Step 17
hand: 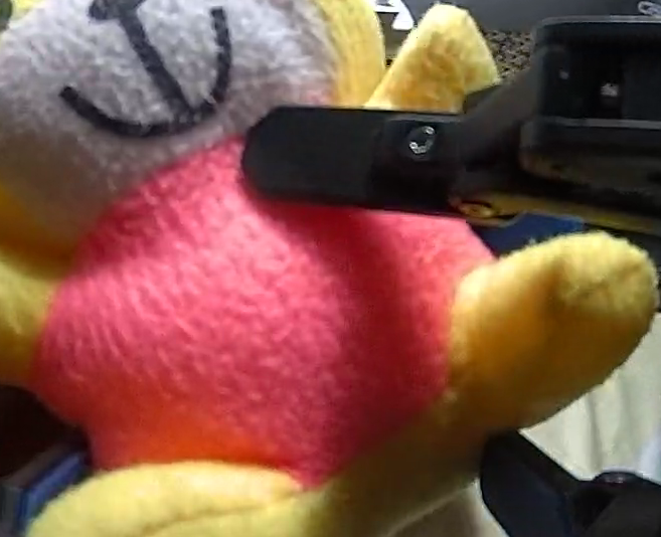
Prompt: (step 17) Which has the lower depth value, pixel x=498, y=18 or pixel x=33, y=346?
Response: pixel x=33, y=346

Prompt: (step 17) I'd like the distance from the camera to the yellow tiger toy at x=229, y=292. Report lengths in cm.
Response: 12.8

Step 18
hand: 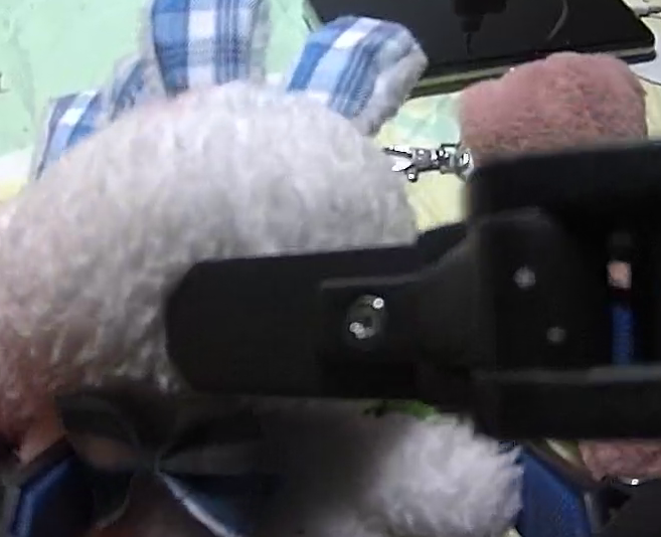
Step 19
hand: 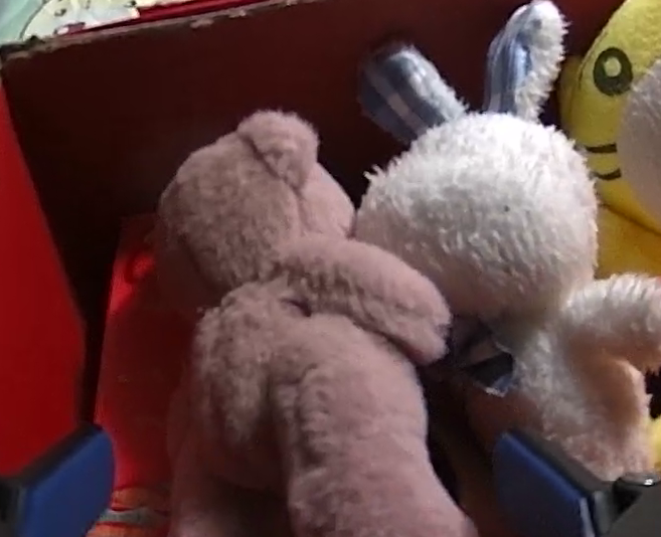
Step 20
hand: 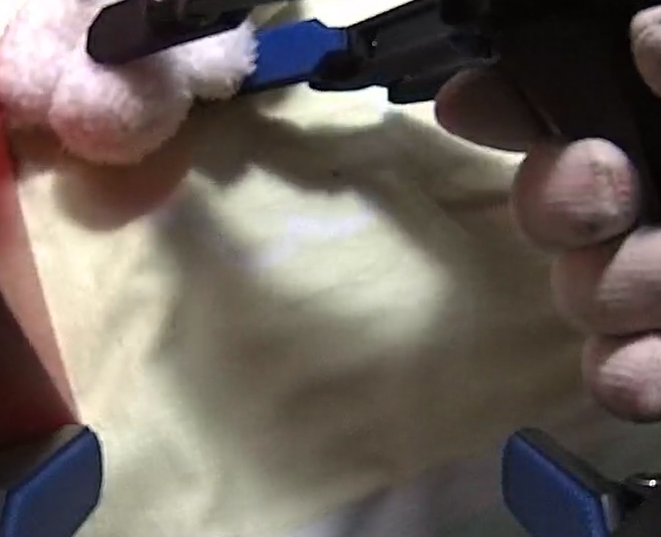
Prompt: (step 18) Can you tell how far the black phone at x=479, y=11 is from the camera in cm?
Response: 34.4

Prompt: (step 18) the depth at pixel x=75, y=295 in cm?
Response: 10.2

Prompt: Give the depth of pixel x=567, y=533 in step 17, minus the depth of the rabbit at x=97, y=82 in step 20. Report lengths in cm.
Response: -9.3

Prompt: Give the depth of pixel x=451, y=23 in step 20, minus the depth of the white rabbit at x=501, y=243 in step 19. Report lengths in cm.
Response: -3.5

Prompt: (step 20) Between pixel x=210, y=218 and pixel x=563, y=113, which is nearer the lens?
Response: pixel x=563, y=113

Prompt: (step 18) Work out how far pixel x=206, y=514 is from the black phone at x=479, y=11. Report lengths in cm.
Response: 29.5

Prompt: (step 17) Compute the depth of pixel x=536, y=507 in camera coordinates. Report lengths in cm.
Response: 11.3

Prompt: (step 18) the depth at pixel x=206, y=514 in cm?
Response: 11.6

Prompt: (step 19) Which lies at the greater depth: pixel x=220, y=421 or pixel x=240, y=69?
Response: pixel x=240, y=69

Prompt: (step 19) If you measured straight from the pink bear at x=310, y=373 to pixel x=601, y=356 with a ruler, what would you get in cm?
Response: 7.6

